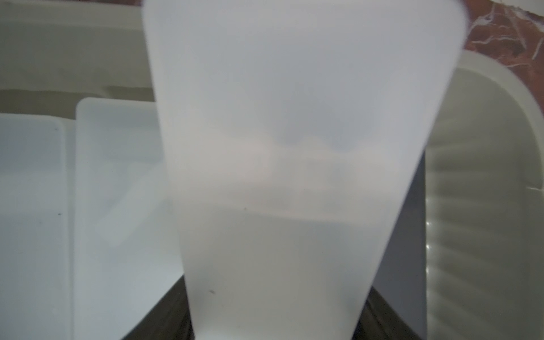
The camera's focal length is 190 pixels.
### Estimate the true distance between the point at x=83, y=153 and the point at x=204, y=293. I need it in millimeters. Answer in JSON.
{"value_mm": 121}

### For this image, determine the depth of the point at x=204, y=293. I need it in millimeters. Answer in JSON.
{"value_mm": 64}

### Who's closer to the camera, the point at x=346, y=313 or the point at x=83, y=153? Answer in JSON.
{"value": "point at x=346, y=313"}

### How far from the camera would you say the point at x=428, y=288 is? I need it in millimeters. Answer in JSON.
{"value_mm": 160}

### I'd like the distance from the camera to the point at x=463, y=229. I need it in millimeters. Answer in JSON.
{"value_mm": 145}

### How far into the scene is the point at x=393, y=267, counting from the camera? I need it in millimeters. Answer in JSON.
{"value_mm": 154}

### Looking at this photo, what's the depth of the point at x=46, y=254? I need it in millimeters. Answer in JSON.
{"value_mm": 121}

